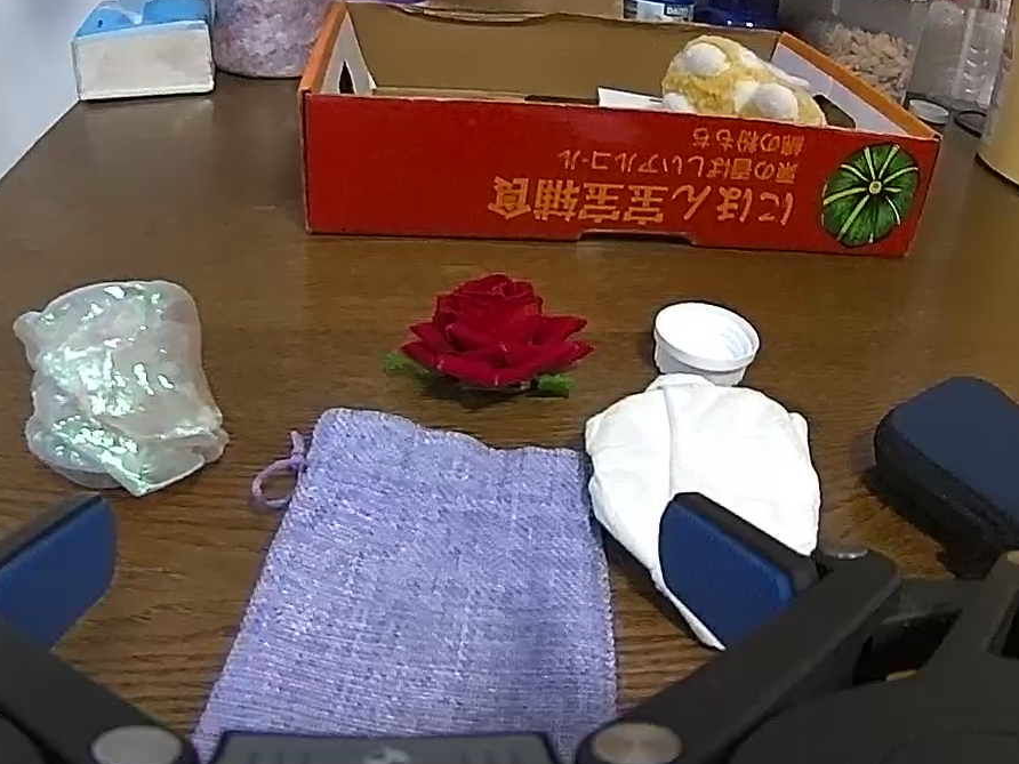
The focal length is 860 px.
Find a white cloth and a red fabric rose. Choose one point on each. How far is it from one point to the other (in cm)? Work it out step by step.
White cloth: at (690, 433), depth ≈ 25.8 cm
Red fabric rose: at (487, 335), depth ≈ 28.3 cm
Difference in the image plane ≈ 7.0 cm
Depth difference = 28.3 − 25.8 = 2.5 cm
Distance = √(difference in the image plane² + depth difference²) = √(7.0² + 2.5²) = 7.4 cm
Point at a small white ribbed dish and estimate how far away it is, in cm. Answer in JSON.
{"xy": [703, 339], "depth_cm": 30.6}
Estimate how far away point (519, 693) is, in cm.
18.9
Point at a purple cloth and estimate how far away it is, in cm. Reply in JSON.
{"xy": [430, 593], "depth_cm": 21.6}
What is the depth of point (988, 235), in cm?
44.0
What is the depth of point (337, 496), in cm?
24.1
